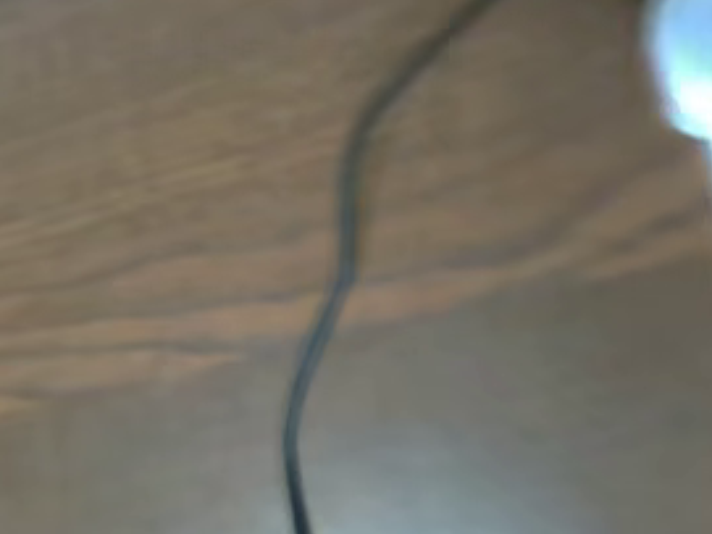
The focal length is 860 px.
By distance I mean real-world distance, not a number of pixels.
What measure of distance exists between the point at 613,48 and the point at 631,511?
18.0cm

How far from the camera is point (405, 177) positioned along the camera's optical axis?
364 mm

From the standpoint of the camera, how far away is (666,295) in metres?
0.337

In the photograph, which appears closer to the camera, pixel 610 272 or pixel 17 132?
pixel 610 272

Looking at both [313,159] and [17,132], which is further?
[17,132]

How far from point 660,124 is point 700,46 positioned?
59 millimetres

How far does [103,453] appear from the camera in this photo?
1.245 ft

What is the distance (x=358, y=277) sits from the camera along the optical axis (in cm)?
36.4

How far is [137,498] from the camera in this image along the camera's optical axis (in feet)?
1.227

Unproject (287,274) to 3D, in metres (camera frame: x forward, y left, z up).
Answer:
(0.370, 0.030, -0.004)

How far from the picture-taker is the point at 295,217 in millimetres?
372

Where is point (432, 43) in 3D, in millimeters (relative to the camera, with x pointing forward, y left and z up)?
(367, -30, 92)

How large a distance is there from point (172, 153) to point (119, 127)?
30 millimetres

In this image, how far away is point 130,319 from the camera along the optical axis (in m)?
0.384

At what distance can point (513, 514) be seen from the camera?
0.340m

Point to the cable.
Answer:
[295,472]

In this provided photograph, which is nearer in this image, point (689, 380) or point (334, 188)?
point (689, 380)

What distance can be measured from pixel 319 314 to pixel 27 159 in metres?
0.165
